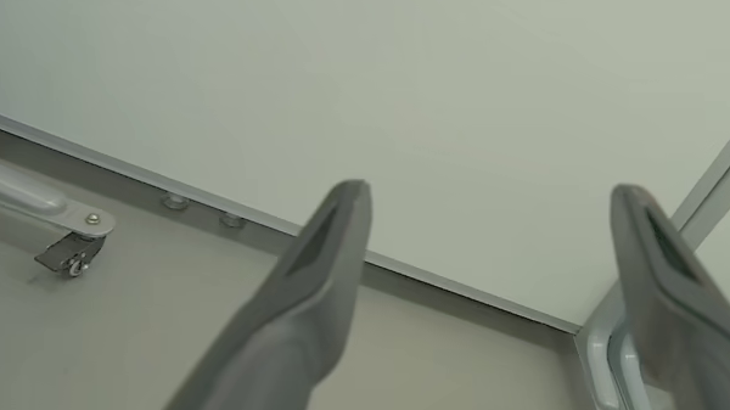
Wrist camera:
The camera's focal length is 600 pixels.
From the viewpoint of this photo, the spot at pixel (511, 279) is 92.0cm away.
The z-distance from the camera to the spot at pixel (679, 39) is 70.5cm.
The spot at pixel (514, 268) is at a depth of 91.0cm.
